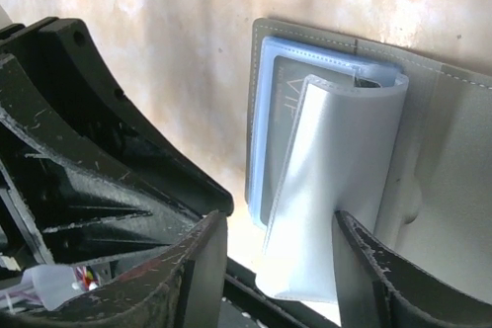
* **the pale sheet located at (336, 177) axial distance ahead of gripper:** 13 millimetres
